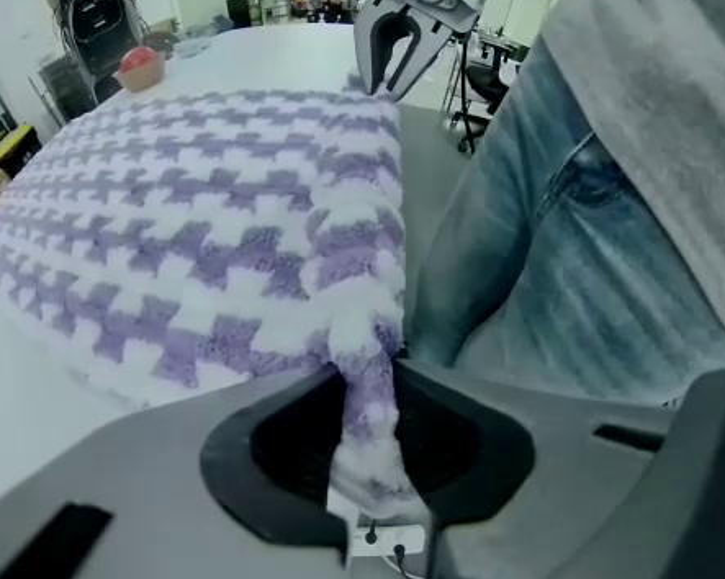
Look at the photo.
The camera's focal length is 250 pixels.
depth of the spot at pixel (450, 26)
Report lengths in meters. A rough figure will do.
approx. 0.14 m

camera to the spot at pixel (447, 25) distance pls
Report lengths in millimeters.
approx. 144 mm

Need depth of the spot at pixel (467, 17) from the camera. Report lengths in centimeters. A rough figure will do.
approx. 13 cm

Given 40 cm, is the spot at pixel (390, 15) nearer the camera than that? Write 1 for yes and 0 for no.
1

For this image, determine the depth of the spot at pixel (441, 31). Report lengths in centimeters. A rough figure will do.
approx. 15 cm

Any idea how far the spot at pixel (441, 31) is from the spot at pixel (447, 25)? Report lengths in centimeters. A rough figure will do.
approx. 1 cm

